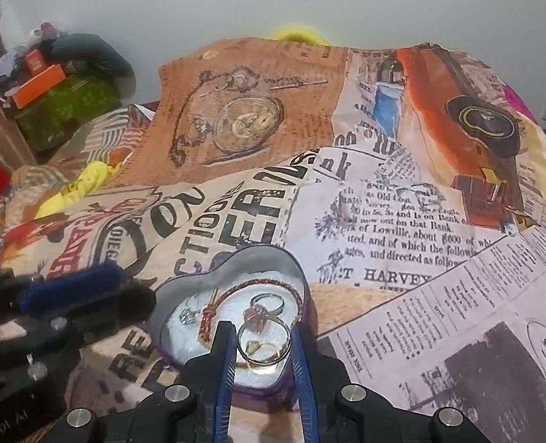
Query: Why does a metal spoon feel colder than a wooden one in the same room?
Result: Metal conducts heat away from your hand faster than wood does.
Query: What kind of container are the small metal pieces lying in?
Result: Tin
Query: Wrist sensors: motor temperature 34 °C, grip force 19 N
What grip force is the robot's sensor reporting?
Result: 19 N
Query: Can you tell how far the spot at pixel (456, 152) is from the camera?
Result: 439 millimeters
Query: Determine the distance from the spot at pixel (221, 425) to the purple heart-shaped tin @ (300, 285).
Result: 120 millimeters
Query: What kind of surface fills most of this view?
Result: A sheet printed with text and pictures
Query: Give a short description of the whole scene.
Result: A heart-shaped tin with a purple outside and a pale inside holds a few small metal rings and other bits. It sits on a sheet covered in printed words and colourful pictures. Black gripper parts reach in from the left and bottom edges, and colourful blurry items are at the upper left.
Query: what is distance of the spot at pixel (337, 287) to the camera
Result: 210 millimeters
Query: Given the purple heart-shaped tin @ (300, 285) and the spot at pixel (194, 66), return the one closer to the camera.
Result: the purple heart-shaped tin @ (300, 285)
